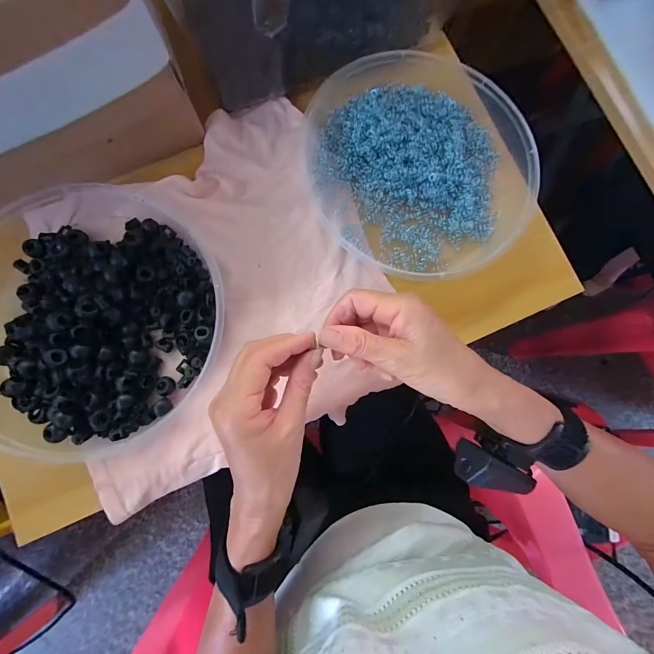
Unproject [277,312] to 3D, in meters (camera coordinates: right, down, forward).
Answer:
(-0.050, -0.014, 0.303)

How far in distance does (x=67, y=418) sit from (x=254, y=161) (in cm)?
29.9

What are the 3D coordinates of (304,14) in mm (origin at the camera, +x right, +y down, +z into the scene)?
(-21, -293, 285)

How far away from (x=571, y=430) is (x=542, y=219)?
225 mm

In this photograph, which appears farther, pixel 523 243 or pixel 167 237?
pixel 523 243

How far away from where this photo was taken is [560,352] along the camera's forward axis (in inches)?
28.99

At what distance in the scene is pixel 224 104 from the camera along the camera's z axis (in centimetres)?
31.9

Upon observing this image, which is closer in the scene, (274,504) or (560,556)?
(274,504)

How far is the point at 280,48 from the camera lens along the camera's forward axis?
0.30m

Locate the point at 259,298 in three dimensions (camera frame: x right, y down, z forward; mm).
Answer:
(-67, -29, 303)

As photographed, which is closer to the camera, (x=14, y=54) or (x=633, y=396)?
(x=14, y=54)

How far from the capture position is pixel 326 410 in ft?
0.97

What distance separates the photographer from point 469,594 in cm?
22.1

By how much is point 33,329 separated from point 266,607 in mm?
305

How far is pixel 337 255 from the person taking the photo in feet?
1.02

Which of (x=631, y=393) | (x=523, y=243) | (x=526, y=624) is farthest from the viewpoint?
(x=631, y=393)

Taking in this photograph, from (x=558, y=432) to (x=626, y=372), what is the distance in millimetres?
868

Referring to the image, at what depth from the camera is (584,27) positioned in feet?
1.41

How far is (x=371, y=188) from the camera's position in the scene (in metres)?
0.31

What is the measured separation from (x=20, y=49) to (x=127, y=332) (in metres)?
0.21

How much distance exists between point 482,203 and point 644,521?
0.30 meters

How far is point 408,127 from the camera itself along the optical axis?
30.4 centimetres

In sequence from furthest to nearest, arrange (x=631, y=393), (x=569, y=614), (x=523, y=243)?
(x=631, y=393) → (x=523, y=243) → (x=569, y=614)
